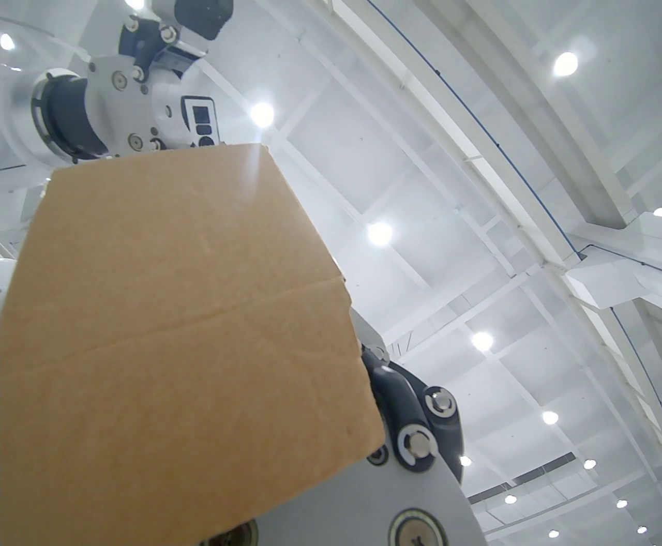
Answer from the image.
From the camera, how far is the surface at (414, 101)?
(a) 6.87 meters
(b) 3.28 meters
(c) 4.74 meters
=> c
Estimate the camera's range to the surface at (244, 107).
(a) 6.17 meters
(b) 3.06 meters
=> a
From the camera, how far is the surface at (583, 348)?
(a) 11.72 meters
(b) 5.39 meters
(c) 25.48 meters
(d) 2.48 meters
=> b
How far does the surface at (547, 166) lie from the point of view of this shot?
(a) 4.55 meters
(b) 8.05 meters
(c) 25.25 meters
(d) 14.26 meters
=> a
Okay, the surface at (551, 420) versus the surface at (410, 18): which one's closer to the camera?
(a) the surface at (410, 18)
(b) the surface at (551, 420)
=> a
